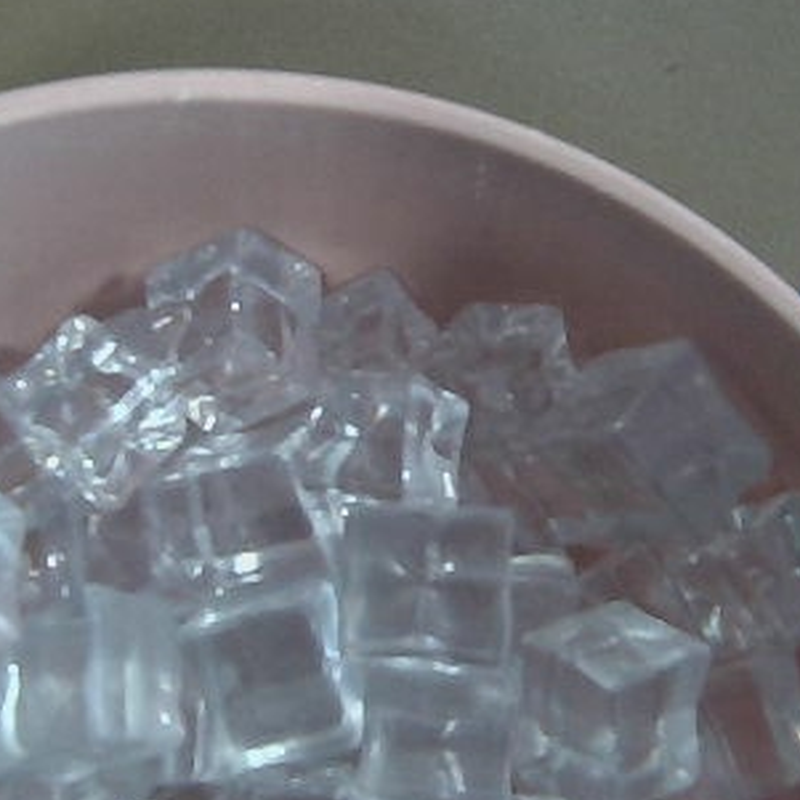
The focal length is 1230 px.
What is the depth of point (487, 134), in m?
0.139
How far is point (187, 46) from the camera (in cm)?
23.2
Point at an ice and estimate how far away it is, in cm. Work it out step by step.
Pixel: (615, 676)
Opposite edges: (525, 705), (695, 710)
Apparent size = √((695 − 525)² + (710 − 705)²) = 170 px
Actual size ≈ 2.5 cm
Distance from the camera = focal length × actual size ÷ apparent size = 1230 × 2.5 ÷ 170 = 18.1 cm
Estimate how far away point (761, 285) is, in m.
0.144
